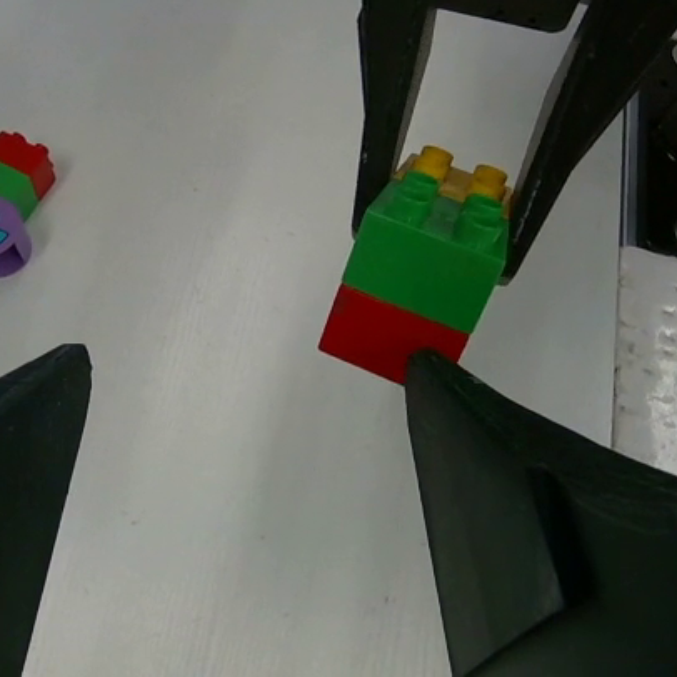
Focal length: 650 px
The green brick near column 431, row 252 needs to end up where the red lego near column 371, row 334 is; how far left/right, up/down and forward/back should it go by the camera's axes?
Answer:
left by 1.1 centimeters / down by 1.8 centimeters / forward by 1.2 centimeters
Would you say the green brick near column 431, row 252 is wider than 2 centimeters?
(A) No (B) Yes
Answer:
B
